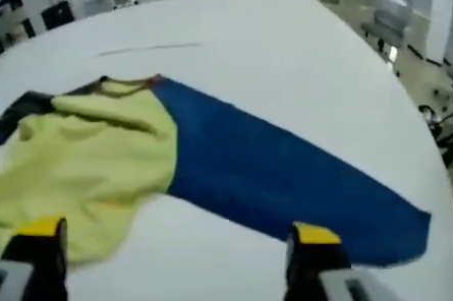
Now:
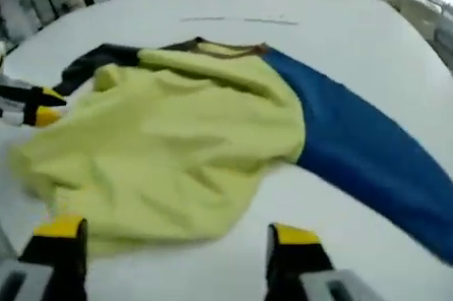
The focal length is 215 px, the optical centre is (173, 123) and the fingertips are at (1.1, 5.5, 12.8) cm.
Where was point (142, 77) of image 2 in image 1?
[53, 125]
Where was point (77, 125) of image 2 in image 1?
[7, 175]
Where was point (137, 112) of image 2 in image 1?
[47, 159]
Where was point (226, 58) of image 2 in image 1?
[121, 97]
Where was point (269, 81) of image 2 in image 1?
[150, 117]
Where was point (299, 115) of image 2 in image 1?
[173, 147]
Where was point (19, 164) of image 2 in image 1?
out of view
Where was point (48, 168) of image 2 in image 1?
out of view
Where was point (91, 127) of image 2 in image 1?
[16, 175]
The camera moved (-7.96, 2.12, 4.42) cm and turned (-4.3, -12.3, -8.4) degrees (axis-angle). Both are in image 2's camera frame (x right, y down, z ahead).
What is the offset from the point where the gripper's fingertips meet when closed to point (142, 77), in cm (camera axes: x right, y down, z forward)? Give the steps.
Same point in image 1: (53, 125)
Lens distortion: too large to triangulate
Estimated depth ≈ 31.5 cm
Right of the camera ≈ -4.7 cm
Down from the camera ≈ -6.9 cm
From the fingertips = (right, down, depth) − fingertips = (-4.7, -6.9, 31.5) − (1.1, 5.5, 12.8) = (-5.8, -12.4, 18.7) cm
Between the fingers? no
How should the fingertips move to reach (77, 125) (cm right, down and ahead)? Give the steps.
Same point in image 1: (7, 175)
Lens distortion: too large to triangulate
Estimated depth ≈ 22.3 cm
Right of the camera ≈ -10.6 cm
Down from the camera ≈ 0.2 cm
From the fingertips = (right, down, depth) − fingertips = (-10.6, 0.2, 22.3) − (1.1, 5.5, 12.8) = (-11.7, -5.3, 9.5) cm
Between the fingers? no
